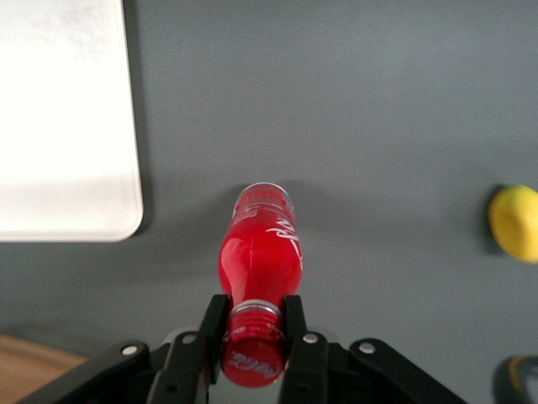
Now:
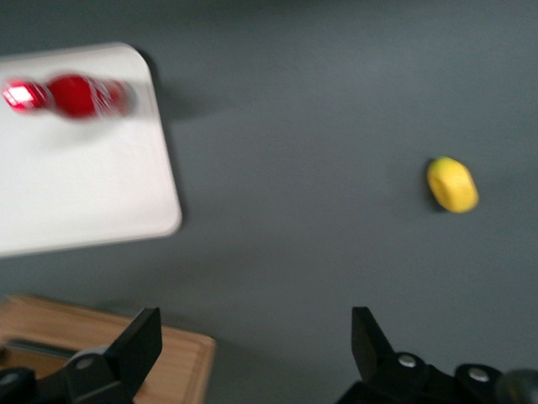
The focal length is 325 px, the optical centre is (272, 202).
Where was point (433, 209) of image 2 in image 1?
[488, 251]
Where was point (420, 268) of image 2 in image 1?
[453, 321]
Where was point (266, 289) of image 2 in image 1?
hidden
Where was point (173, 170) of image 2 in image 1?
[141, 146]
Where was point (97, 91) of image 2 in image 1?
out of view
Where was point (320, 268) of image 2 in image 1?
[327, 307]
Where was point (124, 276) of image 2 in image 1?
[49, 288]
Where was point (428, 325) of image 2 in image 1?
hidden
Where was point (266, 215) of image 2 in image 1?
hidden
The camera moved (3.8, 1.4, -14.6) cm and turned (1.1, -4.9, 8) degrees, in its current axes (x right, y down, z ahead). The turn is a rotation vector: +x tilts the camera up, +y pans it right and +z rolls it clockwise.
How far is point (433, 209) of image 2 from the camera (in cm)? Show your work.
Match in image 1: (488, 251)
Lens distortion: small
With the camera's turn undone = (488, 251) rotated by (-1.1, 4.9, -8) degrees = (537, 226)
Parallax in x = 537 - 433 = 104 px
Pixels from centre = 537 - 272 = 265 px
Depth = (focal length * move right - pixels from centre * move ahead) / parallax = (325 * 3.8 - 265 * (-14.6)) / 104 = (1235 - (-3869)) / 104 = 5104 / 104 = 49.1 cm
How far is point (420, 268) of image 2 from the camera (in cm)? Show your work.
Match in image 1: (453, 321)
Lens distortion: small
With the camera's turn undone = (453, 321) rotated by (-1.1, 4.9, -8) degrees = (509, 305)
Parallax in x = 509 - 420 = 89 px
Pixels from centre = 509 - 272 = 237 px
Depth = (focal length * move right - pixels from centre * move ahead) / parallax = (325 * 3.8 - 237 * (-14.6)) / 89 = (1235 - (-3460.2)) / 89 = 4695.2 / 89 = 52.8 cm
